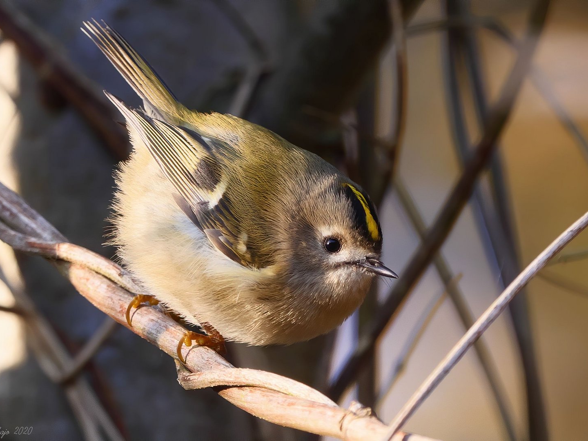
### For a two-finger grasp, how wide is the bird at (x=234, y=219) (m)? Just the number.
0.051

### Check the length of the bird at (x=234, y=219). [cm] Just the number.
8.2

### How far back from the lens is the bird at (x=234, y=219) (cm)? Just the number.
14.4

